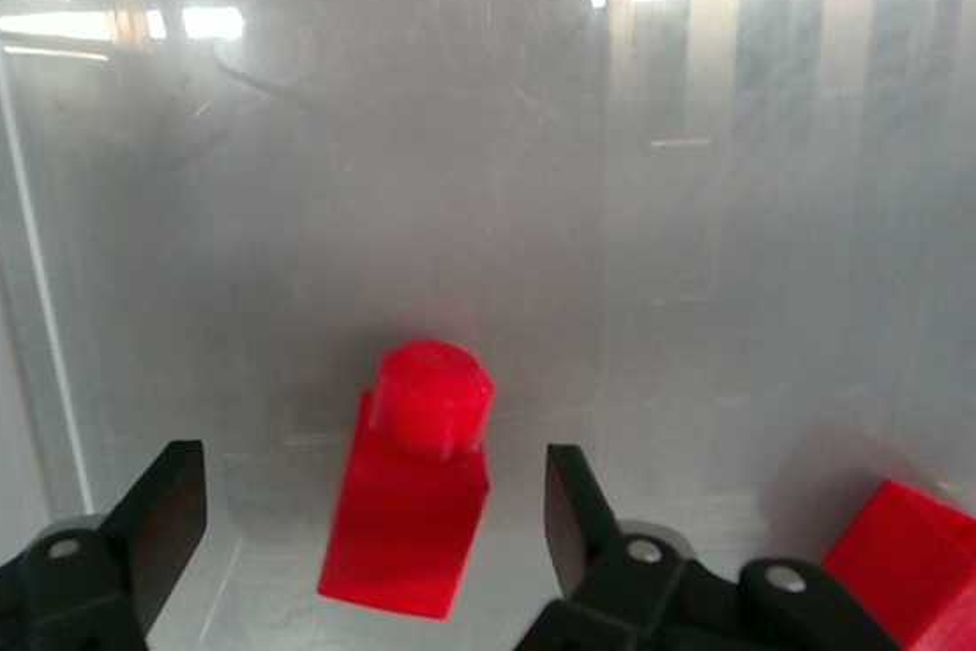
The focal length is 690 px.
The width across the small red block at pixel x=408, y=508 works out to 3.0 cm.
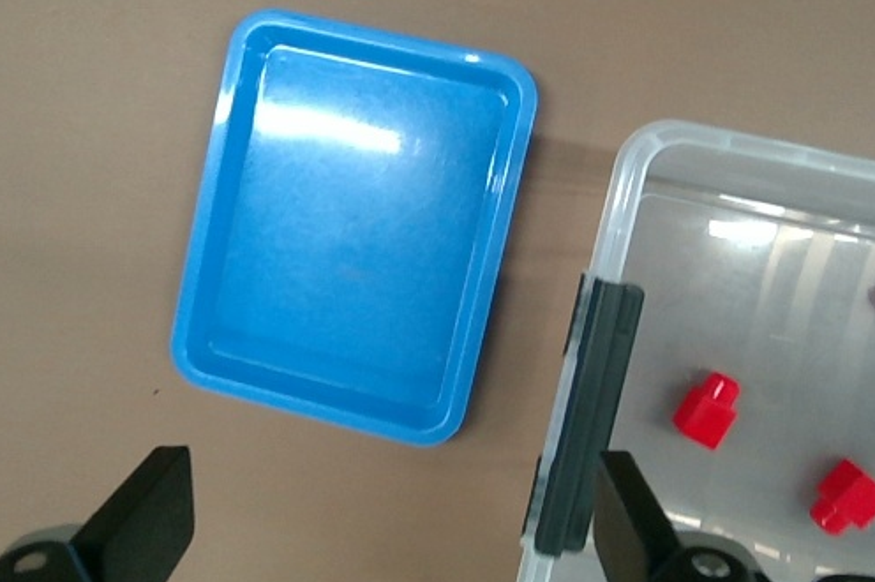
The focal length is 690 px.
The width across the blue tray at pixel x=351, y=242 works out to 26.6 cm.
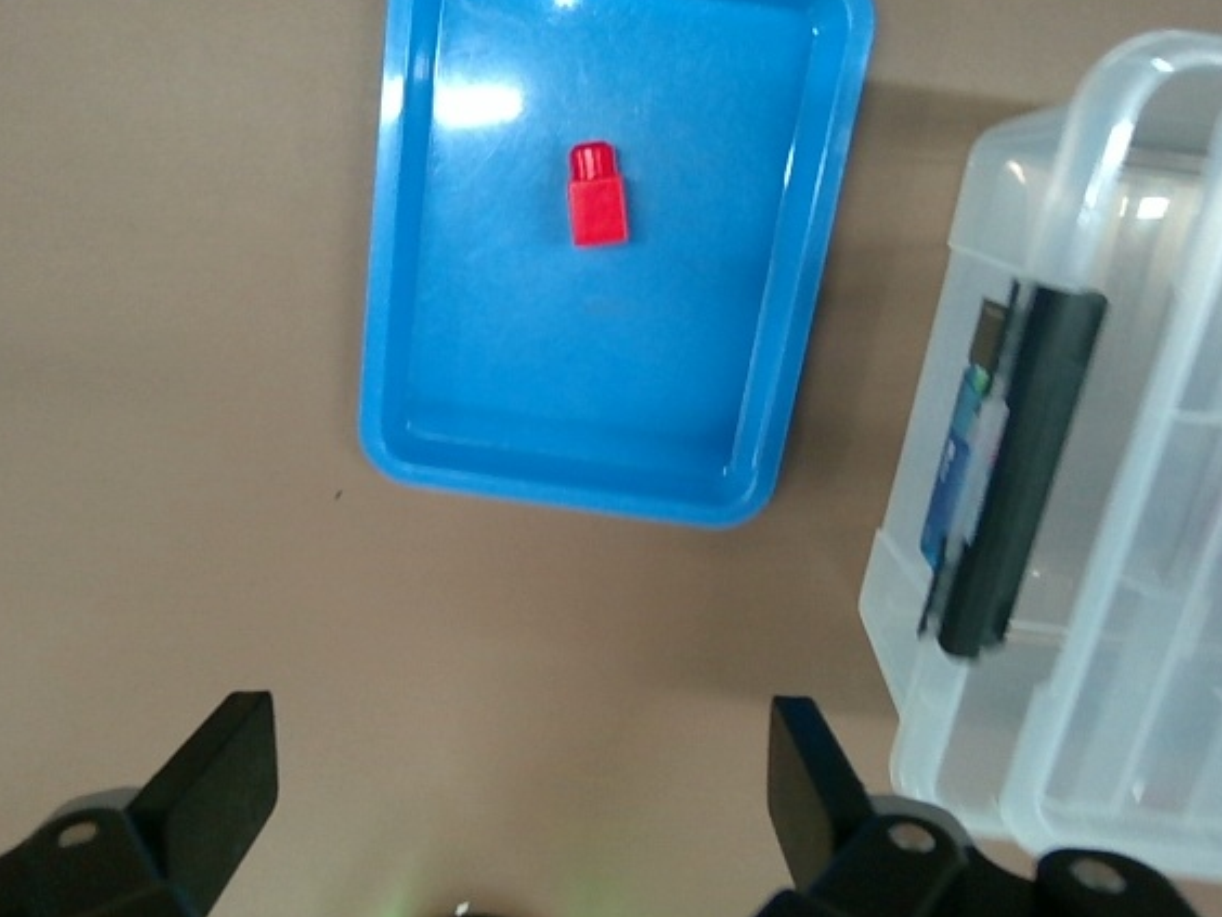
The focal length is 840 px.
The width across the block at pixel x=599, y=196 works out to 3.2 cm.
